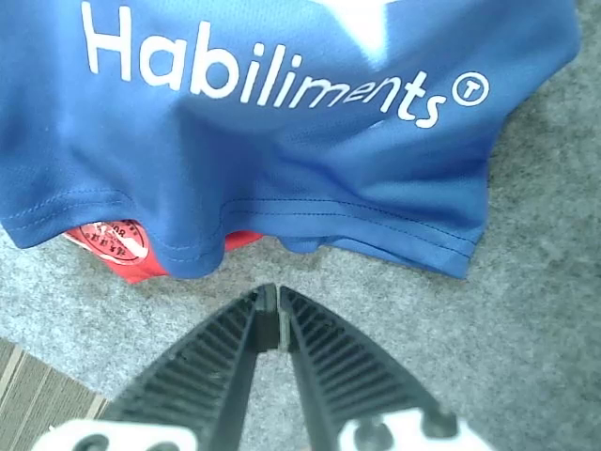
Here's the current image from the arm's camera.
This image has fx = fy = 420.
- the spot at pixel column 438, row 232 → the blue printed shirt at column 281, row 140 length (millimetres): 85
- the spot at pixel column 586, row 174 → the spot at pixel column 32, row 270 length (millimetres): 285
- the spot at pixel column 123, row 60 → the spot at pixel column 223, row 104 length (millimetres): 30
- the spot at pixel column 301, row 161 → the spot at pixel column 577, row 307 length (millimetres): 148
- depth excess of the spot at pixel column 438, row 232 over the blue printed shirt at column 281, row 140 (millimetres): 32
